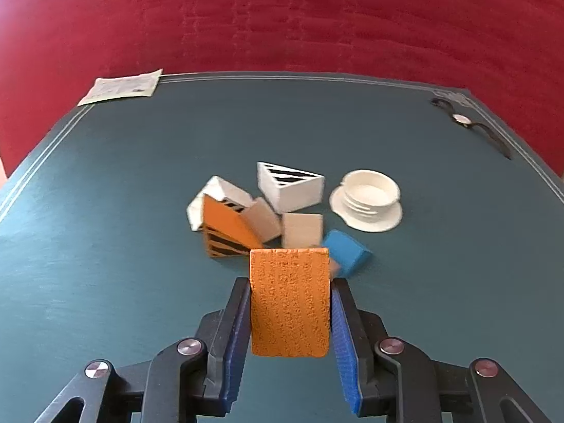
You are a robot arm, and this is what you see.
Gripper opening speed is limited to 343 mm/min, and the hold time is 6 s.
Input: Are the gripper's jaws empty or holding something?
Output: holding something
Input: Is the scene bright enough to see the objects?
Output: Yes, the scene is lit well enough to see the objects clearly.
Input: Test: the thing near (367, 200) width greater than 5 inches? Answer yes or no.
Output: No
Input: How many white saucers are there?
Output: There is one white saucer.
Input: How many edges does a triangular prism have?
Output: A triangular prism has nine edges.
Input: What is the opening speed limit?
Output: 343 mm/min
